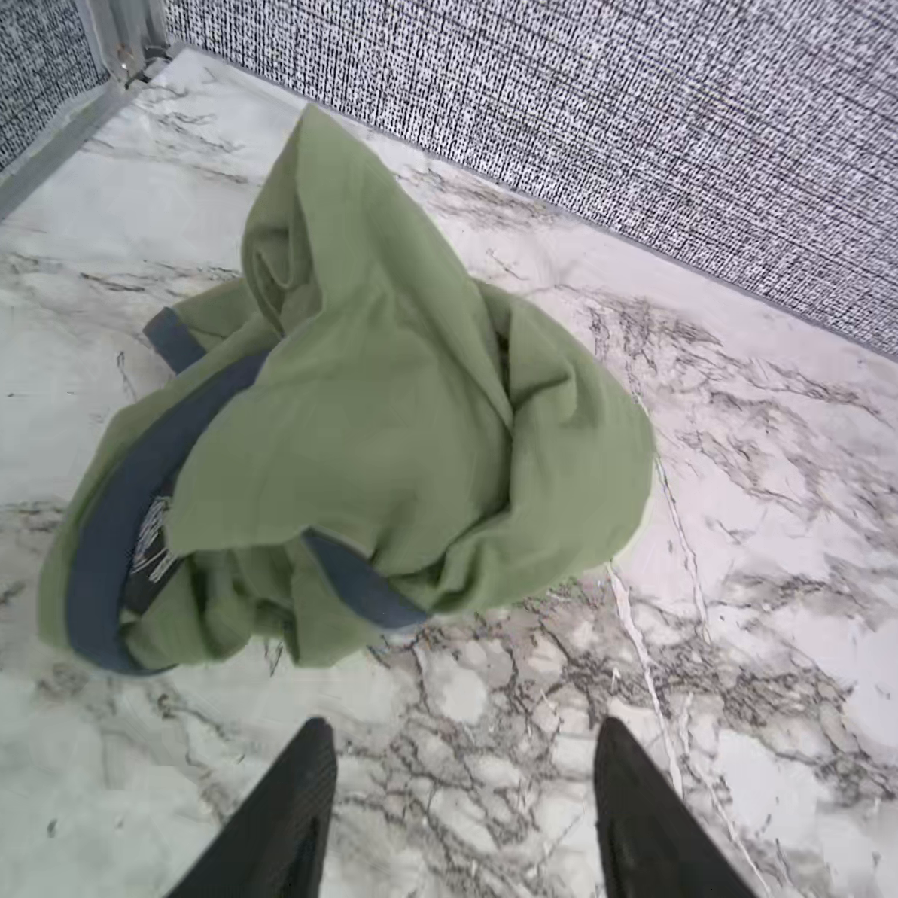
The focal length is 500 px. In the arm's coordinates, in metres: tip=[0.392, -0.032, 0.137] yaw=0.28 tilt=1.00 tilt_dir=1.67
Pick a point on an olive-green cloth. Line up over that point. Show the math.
Olive-green cloth: at (380, 432)
Going straight down, the gripper lands at: (367, 758)
Error right in the picture ≈ -0.015 m (measured in the arm's xy plane; from this camera angle, the point appears right of the landing spot)
Error up in the picture ≈ 0.079 m
Picture right, in the arm's axes = (cos(yaw), sin(yaw)) = (cos(0.28), sin(0.28)) = (0.961, 0.276)
Picture up, in the arm's axes = (-sin(yaw), cos(yaw)) = (-0.276, 0.961)
Move = error right * picture right + error up * picture up = -0.015 * (0.961, 0.276) + 0.079 * (-0.276, 0.961) = (-0.036, 0.072) m
Target = tip + move = (0.392, -0.032) + (-0.036, 0.072) = (0.356, 0.040) m
Length of the move = sqrt((-0.036)^2 + 0.072^2) = 0.080 m
Already lined up (within 0.02 m)? 0.080 >= 0.02, so no
